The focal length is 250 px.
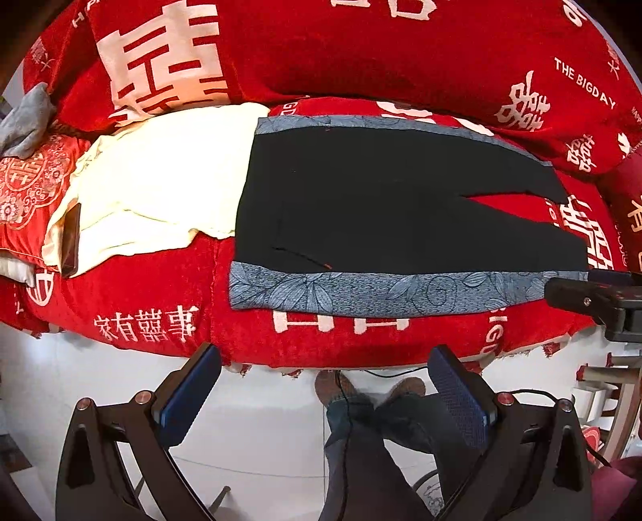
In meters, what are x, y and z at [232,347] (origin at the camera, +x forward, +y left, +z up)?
(0.354, 0.140, -0.116)

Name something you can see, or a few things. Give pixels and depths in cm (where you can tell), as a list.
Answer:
- cream cloth (160, 180): 36.9 cm
- cover (401, 52)

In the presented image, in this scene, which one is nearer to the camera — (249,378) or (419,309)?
(419,309)

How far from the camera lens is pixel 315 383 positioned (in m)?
0.734

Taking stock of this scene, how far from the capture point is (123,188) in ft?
1.193

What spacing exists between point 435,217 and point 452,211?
37 mm

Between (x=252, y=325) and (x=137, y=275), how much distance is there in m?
0.230

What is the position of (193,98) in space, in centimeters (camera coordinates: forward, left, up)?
(41.1, 30.0, 40.6)

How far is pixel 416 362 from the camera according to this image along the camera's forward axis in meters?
0.360

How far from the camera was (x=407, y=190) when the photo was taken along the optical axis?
0.353 m

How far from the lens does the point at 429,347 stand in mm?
342

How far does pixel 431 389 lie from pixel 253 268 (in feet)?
2.337

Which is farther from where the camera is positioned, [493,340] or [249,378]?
[249,378]

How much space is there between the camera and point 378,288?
31.9 cm

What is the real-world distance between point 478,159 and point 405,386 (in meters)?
0.671

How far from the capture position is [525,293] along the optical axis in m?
0.320

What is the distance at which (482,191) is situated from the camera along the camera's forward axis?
1.199 feet
